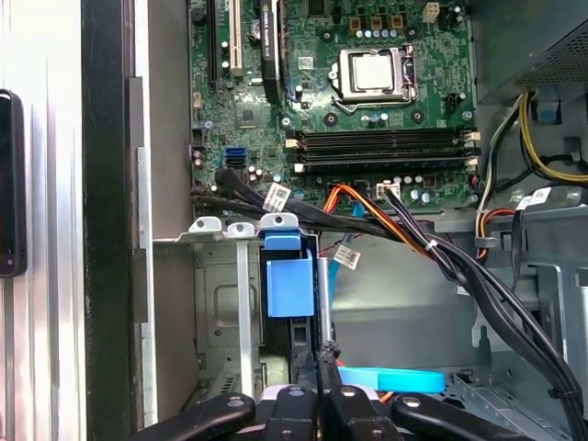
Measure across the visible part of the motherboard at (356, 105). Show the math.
Physical span ≈ 24.4 cm
Opposite edges: (192, 105), (473, 105)
Apparent span = 473 − 192 = 281 px
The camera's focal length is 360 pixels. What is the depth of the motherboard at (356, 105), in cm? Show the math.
Depth = focal length × physical span ÷ apparent span = 360 × 24.4 ÷ 281 = 31.3 cm
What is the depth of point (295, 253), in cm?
16.8
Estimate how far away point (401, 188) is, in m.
0.304
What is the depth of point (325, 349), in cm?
16.9
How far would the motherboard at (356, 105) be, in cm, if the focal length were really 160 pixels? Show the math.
Depth = focal length × physical span ÷ apparent span = 160 × 24.4 ÷ 281 = 13.9 cm
